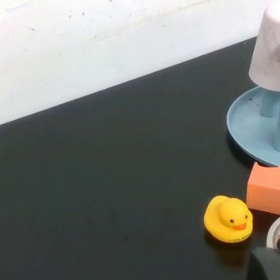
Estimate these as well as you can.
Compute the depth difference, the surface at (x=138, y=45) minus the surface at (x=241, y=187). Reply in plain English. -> The surface at (x=138, y=45) is farther from the camera than the surface at (x=241, y=187) by 7.1 in.
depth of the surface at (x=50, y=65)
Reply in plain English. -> The distance between the lens and the surface at (x=50, y=65) is 27.4 in.
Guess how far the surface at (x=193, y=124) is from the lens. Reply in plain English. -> The estimated depth of the surface at (x=193, y=124) from the camera is 26.6 in.
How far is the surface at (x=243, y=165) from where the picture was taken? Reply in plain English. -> In camera coordinates, the surface at (x=243, y=165) has a depth of 23.9 in.
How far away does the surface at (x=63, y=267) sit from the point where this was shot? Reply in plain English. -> The z-distance from the camera to the surface at (x=63, y=267) is 19.6 in.
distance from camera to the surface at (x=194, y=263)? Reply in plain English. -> The distance from the camera to the surface at (x=194, y=263) is 19.5 in.
